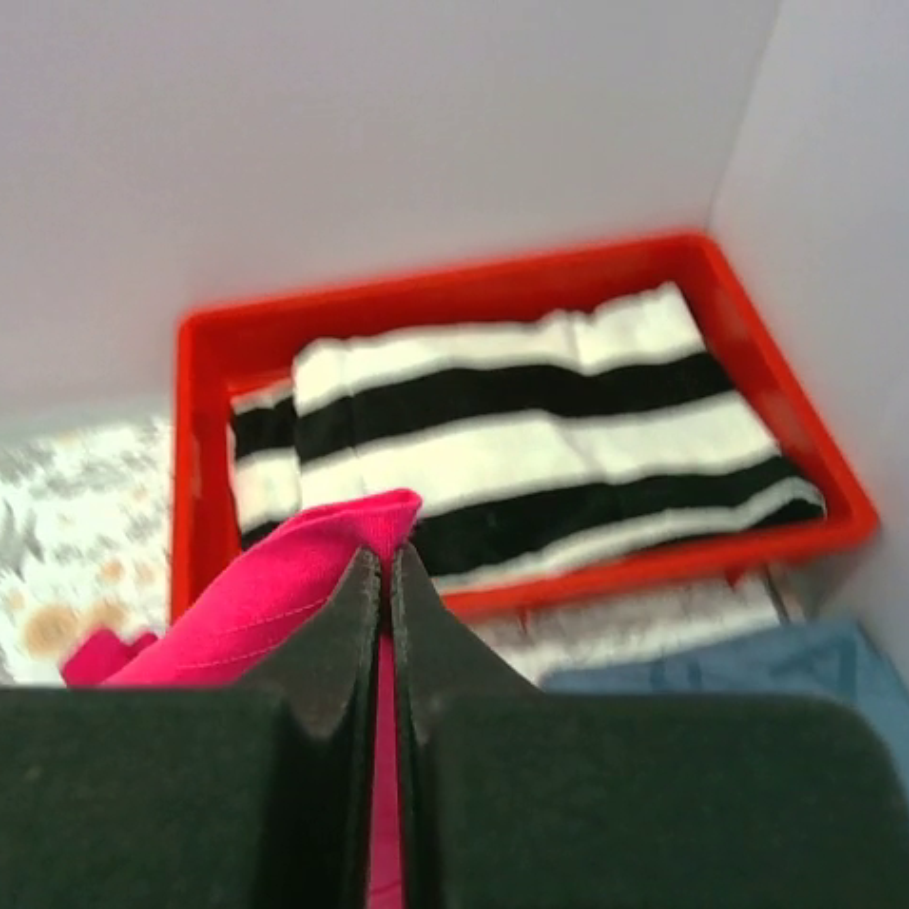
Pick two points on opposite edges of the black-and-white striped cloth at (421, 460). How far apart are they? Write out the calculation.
Real size ≈ 38.9 cm
Opposite edges: (233, 490), (749, 408)
Size in the image = √((749 − 233)² + (490 − 408)²) = 522 px
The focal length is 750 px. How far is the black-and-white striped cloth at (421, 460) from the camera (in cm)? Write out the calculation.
Depth = focal length × real size / size in the image = 750 × 38.9 / 522 = 55.9 cm
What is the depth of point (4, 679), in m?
0.519
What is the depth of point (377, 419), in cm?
55.2
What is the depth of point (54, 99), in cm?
45.3
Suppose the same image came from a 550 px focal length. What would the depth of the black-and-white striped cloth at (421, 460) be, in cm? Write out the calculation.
Depth = focal length × real size / size in the image = 550 × 38.9 / 522 = 41.0 cm
